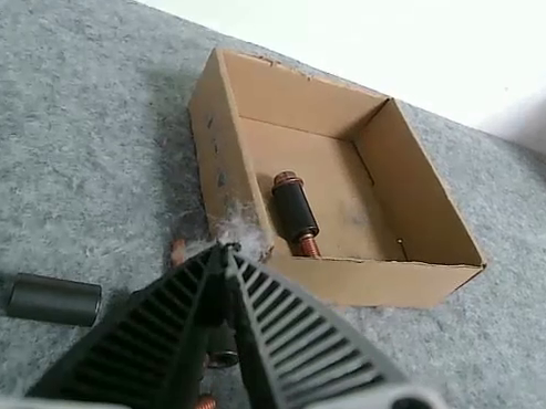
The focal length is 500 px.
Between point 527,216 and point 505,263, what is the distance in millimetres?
102

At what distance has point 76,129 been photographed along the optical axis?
0.927ft

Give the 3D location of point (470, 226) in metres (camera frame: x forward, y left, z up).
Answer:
(0.428, -0.165, -0.018)

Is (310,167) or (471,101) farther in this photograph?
(471,101)

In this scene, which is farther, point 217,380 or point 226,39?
point 226,39

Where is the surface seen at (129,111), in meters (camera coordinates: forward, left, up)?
(0.313, 0.092, 0.060)

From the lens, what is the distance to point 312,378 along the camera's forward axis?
8.4 cm

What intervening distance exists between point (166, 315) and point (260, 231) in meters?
0.129

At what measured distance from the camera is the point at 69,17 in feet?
1.120

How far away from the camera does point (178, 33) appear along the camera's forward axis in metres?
0.396

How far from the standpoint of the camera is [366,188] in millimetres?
383

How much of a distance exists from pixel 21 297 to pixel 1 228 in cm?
4.5

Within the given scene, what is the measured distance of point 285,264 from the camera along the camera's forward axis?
0.777ft

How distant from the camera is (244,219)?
0.806 ft

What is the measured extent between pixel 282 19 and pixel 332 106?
4.24 inches

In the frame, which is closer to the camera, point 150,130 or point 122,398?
point 122,398

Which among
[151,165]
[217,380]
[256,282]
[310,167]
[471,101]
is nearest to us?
[256,282]

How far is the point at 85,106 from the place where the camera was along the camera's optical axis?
0.297m

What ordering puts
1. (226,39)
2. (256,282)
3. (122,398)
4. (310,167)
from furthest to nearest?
(226,39), (310,167), (256,282), (122,398)

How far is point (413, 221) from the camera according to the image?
35.0 cm

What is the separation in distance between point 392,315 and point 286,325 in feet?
0.759

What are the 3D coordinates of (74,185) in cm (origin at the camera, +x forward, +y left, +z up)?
(25.9, 10.4, 1.0)

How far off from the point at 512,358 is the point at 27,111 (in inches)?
13.40
